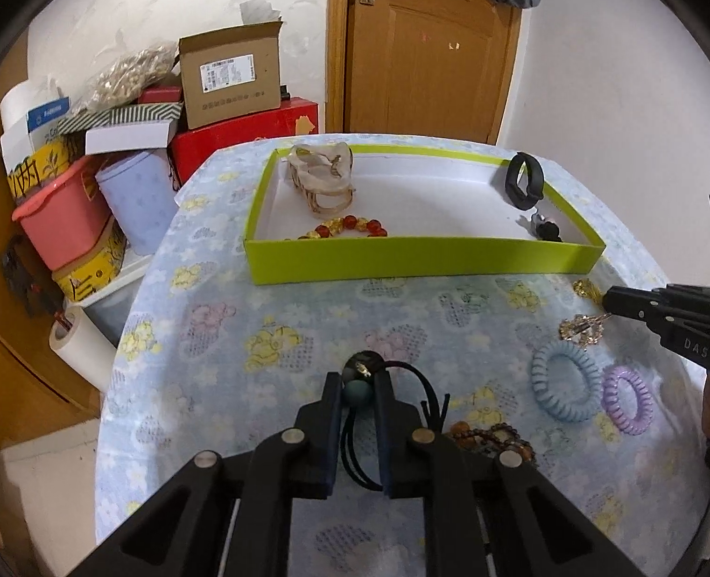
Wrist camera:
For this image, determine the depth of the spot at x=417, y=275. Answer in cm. Roughly 17.6 centimeters.
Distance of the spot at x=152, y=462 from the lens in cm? Maybe 9.0 centimeters.
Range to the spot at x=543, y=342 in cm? Depth: 14.6 centimeters.
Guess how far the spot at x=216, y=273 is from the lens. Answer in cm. Depth: 17.4 centimeters.
